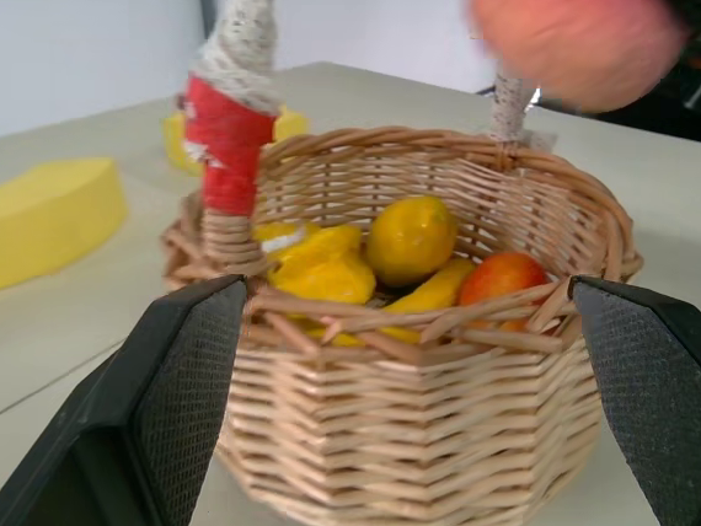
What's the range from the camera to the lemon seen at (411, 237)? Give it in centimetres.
About 27.2 cm.

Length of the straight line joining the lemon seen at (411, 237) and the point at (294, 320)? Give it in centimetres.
About 14.2 cm.

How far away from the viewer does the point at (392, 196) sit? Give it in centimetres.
About 31.6 cm.

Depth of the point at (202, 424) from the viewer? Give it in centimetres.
About 7.8 cm.

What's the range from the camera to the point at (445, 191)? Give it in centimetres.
About 29.7 cm.

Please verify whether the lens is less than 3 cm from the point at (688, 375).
Nope.

